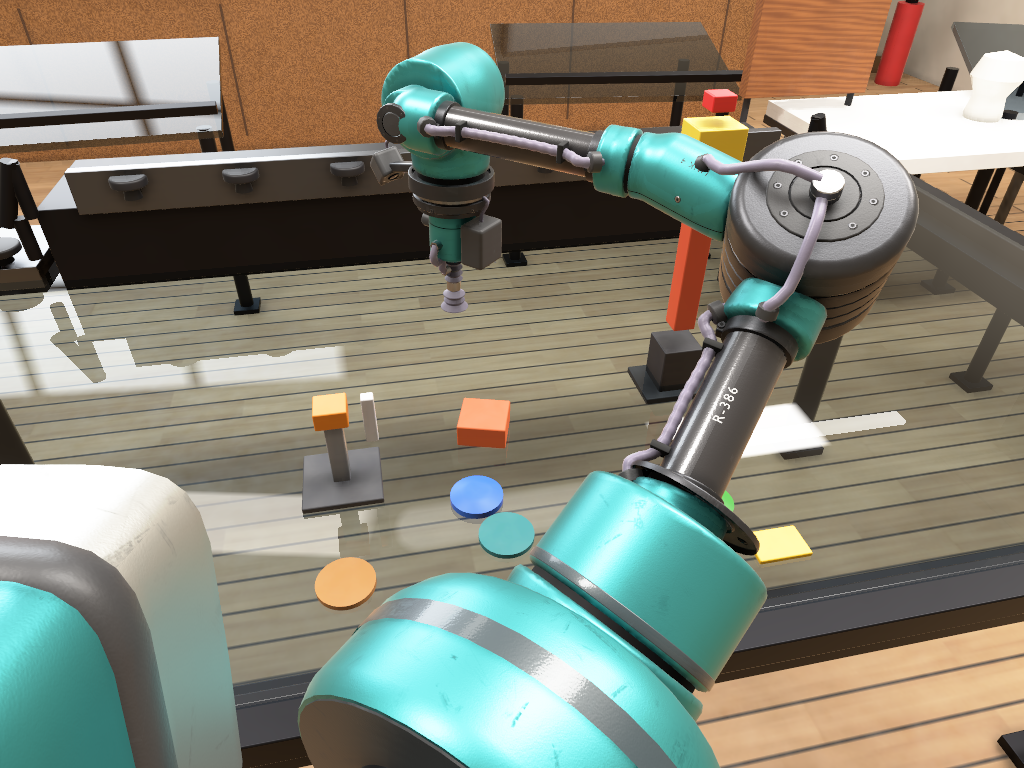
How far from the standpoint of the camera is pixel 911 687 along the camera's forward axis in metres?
1.48

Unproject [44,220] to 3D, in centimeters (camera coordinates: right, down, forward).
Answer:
(-75.1, -26.3, 114.3)

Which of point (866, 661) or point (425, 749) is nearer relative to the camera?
point (425, 749)

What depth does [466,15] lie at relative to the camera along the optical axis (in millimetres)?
3908

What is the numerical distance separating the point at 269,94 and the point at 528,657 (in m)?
4.27

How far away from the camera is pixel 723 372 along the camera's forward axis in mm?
366

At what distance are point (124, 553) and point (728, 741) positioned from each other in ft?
4.93

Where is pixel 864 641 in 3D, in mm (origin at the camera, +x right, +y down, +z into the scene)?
(348, 255, 703)

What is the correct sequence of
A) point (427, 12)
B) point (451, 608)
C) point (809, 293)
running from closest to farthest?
1. point (451, 608)
2. point (809, 293)
3. point (427, 12)

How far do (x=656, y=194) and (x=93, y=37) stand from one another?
4213 mm

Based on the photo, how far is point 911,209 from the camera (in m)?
0.35

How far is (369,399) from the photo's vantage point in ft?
2.50

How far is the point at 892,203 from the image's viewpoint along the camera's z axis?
0.35 metres

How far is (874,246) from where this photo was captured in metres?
0.35

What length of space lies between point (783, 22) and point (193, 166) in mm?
1992

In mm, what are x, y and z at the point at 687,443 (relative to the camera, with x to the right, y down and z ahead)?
(87, 30, 355)

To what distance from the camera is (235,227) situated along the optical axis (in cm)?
121.3

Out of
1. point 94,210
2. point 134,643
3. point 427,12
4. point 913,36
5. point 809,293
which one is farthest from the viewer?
point 913,36

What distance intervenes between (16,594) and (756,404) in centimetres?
32.0

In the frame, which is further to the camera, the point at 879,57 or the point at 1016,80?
the point at 879,57

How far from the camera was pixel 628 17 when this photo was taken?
4.09 meters

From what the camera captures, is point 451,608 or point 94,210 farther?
point 94,210

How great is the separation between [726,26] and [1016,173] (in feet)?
6.50
